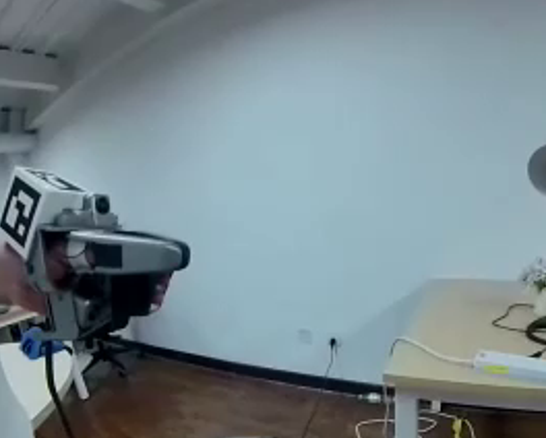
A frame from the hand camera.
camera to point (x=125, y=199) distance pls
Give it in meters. Approx. 2.81 metres
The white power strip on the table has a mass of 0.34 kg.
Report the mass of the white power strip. 0.34 kg
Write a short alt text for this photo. Handheld gripper device near a white wall
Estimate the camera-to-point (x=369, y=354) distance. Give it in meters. Approx. 1.58 metres
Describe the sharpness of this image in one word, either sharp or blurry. Blurry
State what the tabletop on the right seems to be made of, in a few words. Light-coloured wood or laminate
